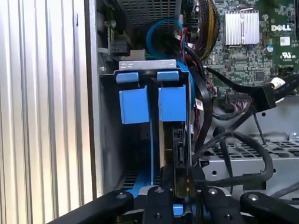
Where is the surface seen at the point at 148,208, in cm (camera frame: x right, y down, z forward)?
(0.0, 4.0, 9.9)

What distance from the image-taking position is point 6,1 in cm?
34.3

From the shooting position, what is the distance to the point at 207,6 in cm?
22.7

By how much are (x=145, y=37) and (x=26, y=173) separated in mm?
267

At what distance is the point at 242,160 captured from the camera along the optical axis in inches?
9.19

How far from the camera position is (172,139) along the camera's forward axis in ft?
0.61

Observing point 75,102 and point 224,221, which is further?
point 75,102

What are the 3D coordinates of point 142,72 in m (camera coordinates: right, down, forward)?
(-0.005, -0.031, 0.180)

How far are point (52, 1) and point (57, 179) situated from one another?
0.26 meters

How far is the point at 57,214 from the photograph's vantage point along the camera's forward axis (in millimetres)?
355

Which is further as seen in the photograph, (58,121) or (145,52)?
(58,121)

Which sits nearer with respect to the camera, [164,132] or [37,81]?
[164,132]

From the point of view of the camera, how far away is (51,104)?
1.136 feet

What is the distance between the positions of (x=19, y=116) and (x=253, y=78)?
33.7cm

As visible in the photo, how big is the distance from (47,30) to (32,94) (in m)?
0.10

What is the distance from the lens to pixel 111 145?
0.22m

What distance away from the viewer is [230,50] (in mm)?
301

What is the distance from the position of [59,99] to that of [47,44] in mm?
82

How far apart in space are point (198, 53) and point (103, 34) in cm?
10.7

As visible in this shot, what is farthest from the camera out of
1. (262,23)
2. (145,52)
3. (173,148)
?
(262,23)

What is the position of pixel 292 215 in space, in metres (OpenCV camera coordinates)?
(0.056, 0.041, 0.089)

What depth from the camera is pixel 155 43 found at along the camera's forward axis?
0.25 metres

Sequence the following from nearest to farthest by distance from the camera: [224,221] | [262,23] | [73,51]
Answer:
[224,221] → [262,23] → [73,51]
